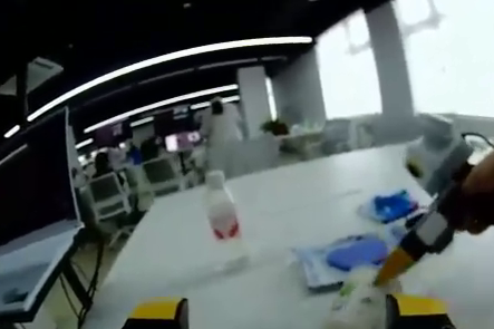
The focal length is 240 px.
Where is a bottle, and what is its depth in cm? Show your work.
Position in the image: (221, 209)
Endpoints: (210, 223), (237, 216)
Size in the image = sqrt((237 - 210)**2 + (223 - 216)**2) = 28 px
True size ~ 4.8 cm
Distance = focal length * true size / size in the image = 240 * 4.8 / 28 = 41.1 cm
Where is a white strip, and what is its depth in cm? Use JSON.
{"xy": [293, 40], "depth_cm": 380.9}
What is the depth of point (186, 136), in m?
3.230
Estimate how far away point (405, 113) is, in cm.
269.5
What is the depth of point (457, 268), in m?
0.287
